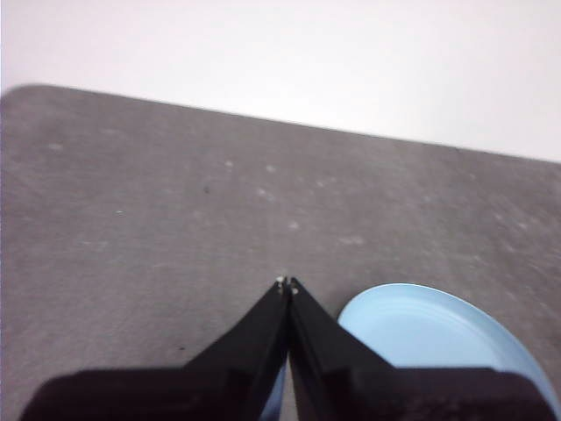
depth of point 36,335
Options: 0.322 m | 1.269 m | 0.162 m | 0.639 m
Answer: 0.322 m
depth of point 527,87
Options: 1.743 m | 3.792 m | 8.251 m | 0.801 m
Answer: 0.801 m
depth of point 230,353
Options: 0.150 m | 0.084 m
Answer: 0.084 m
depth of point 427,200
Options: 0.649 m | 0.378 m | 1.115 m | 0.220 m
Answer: 0.649 m
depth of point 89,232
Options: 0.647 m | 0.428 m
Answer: 0.428 m
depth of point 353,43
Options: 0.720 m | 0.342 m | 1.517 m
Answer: 0.720 m
